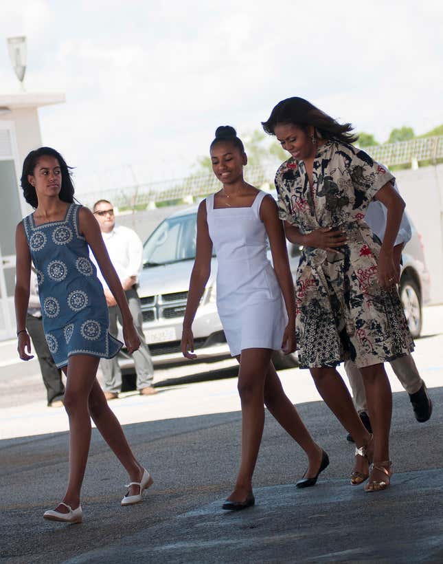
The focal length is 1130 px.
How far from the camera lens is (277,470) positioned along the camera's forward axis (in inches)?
263

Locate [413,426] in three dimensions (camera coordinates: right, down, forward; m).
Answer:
(1.30, 0.97, 7.62)

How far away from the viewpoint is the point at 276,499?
567 centimetres

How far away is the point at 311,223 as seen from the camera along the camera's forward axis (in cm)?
575

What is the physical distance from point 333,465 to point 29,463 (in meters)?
2.87

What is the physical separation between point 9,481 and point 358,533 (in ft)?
12.1

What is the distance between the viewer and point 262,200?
5859mm

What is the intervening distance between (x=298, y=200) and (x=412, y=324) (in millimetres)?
9510

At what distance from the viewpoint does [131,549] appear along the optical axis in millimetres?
4891

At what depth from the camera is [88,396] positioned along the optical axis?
5914mm

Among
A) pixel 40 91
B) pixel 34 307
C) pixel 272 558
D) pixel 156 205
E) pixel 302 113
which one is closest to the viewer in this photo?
pixel 272 558

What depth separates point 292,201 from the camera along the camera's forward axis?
582cm

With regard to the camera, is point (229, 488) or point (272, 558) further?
point (229, 488)

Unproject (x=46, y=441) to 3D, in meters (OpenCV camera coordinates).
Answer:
(-1.51, 1.37, 9.69)

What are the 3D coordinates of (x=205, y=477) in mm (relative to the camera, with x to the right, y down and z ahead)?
(-95, 1171, 6746)

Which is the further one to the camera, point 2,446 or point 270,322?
point 2,446

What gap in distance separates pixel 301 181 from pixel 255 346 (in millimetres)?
878

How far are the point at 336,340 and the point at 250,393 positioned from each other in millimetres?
508

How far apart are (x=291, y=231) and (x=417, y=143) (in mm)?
19256

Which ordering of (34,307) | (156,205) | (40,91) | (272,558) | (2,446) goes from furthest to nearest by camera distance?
(156,205) > (40,91) > (34,307) > (2,446) > (272,558)

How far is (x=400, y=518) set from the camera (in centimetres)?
476

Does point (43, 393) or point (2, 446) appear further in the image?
point (43, 393)

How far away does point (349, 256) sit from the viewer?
5648 millimetres
